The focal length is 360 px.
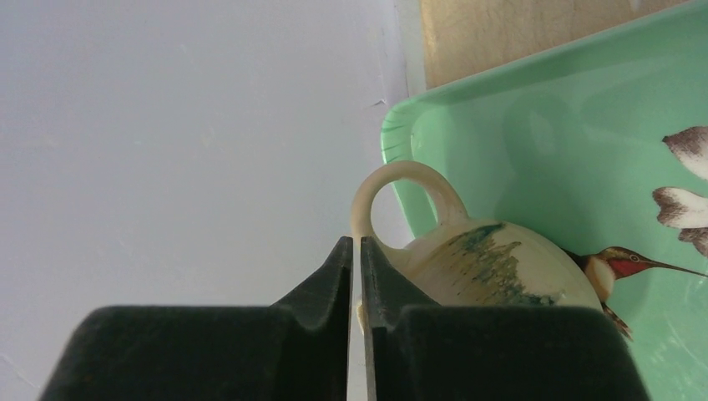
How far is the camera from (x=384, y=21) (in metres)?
0.198

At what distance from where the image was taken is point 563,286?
0.475ft

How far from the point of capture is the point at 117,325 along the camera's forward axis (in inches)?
1.32

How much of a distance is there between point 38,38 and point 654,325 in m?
0.255

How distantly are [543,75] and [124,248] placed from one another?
19.3cm

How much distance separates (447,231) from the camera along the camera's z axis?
6.32 inches

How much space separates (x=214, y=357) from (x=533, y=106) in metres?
0.150

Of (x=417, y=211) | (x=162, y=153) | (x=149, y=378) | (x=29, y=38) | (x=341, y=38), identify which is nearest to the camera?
(x=149, y=378)

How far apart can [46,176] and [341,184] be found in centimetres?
14.1

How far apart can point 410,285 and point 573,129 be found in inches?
3.70

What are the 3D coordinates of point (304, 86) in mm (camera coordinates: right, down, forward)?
(-29, -62, 189)

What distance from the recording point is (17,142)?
0.131 m

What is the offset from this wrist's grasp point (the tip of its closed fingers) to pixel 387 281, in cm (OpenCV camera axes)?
(0.9, 0.4, -5.4)

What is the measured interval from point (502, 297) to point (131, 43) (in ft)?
0.572

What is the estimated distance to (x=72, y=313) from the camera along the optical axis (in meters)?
0.164

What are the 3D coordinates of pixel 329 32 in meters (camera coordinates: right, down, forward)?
(-0.016, -0.089, 0.185)

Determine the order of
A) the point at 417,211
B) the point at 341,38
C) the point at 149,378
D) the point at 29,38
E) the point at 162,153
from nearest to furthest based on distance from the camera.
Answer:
the point at 149,378
the point at 29,38
the point at 162,153
the point at 341,38
the point at 417,211

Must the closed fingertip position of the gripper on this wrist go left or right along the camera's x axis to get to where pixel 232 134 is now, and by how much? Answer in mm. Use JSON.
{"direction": "left", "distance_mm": 61}

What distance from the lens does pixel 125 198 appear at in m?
0.159

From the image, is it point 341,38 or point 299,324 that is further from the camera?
point 341,38

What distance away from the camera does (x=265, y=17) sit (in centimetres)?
16.4

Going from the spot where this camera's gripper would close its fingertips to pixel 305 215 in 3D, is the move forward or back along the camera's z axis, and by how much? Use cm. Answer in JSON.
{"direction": "forward", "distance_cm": 7.2}

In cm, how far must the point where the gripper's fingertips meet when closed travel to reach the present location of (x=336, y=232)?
9.3

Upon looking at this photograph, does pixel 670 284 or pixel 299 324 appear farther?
pixel 670 284

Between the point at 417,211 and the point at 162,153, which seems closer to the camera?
the point at 162,153

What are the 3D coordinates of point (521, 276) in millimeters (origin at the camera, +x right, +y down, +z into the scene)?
(65, 28, 145)

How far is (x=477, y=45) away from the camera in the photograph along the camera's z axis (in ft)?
0.517
